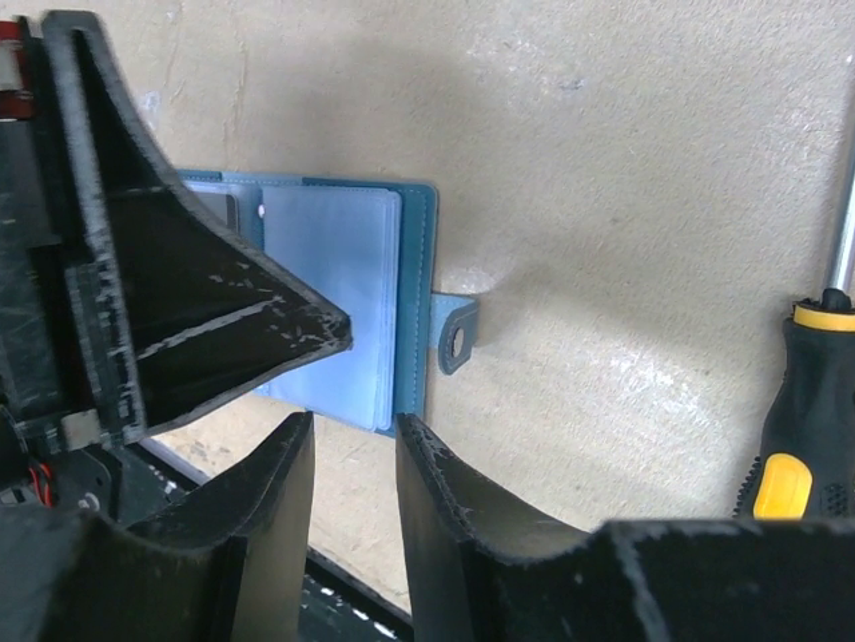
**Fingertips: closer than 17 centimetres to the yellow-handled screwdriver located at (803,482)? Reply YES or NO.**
YES

